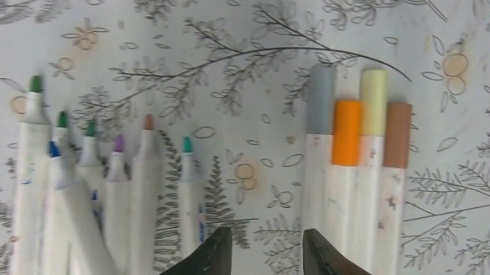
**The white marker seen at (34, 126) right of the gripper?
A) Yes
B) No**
B

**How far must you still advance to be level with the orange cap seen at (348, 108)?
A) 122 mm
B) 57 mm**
B

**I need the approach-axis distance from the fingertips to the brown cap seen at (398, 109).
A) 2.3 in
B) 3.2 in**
A

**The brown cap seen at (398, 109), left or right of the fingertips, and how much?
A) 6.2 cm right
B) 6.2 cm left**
A

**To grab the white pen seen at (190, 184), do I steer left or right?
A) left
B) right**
A

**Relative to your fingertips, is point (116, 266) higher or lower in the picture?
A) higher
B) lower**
B

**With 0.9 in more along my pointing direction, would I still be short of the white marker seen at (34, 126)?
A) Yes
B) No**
A

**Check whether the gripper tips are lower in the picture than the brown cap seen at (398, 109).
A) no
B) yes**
B

